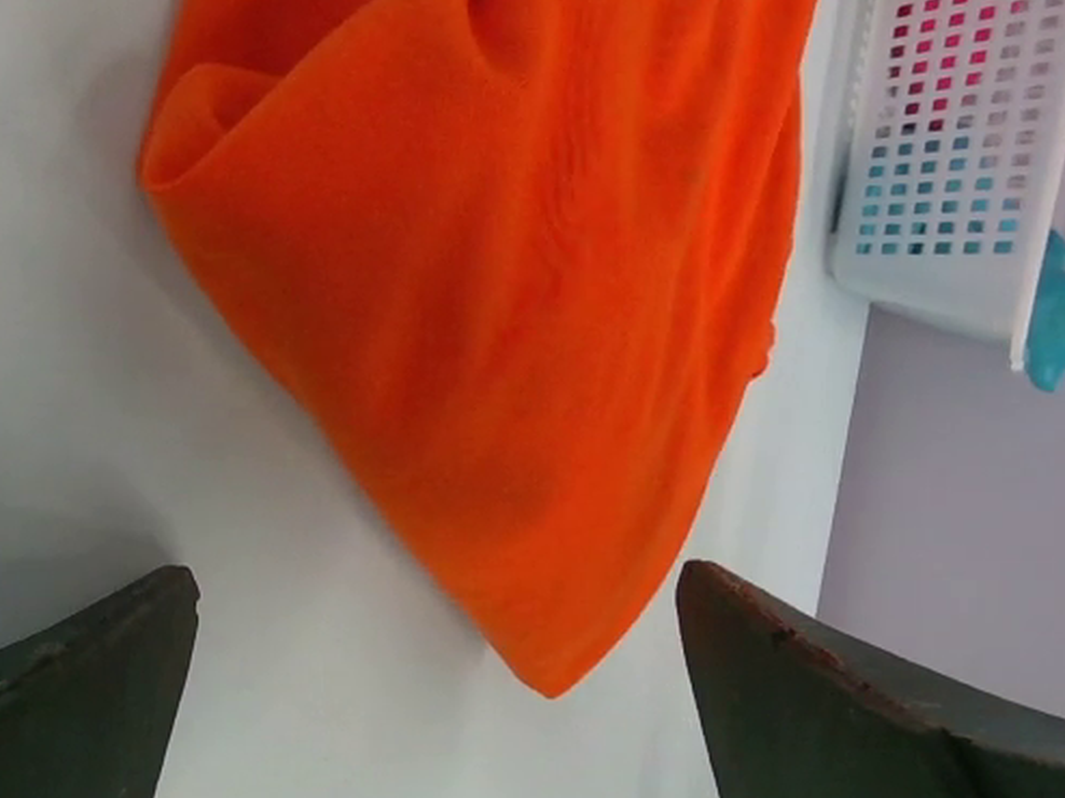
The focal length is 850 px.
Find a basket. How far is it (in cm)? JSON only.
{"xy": [977, 46], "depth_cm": 42.2}
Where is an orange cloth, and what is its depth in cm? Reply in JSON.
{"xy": [483, 195], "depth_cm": 13.7}
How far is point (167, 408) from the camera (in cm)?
14.1
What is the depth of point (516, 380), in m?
0.16
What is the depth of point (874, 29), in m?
0.46
